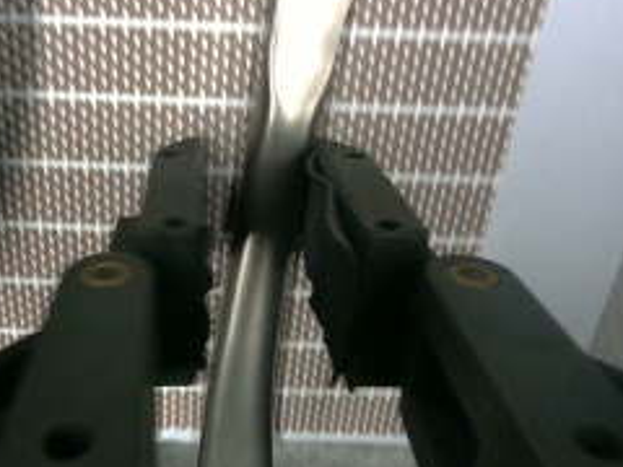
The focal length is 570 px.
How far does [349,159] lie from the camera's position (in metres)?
0.094

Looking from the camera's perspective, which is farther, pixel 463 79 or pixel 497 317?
pixel 463 79

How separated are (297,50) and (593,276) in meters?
0.079

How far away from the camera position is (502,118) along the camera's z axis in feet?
0.355

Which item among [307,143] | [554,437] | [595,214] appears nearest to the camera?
[554,437]

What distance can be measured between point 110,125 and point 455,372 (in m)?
0.070

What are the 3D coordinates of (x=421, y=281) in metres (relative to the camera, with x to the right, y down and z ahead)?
(0.014, 0.006, 0.076)

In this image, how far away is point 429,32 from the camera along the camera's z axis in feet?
0.325

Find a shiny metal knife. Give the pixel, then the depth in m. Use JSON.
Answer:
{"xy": [279, 120], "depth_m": 0.100}

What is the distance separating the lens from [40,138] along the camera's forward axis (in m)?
0.096

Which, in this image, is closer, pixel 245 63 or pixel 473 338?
pixel 473 338

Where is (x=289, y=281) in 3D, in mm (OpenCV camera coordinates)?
(-5, 9, 108)

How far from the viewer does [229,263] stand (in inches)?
4.10

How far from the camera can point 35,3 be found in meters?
0.086

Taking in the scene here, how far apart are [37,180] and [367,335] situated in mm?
67

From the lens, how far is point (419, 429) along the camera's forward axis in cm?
8.0

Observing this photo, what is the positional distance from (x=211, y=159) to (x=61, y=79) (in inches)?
1.19

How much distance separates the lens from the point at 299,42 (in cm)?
9.5
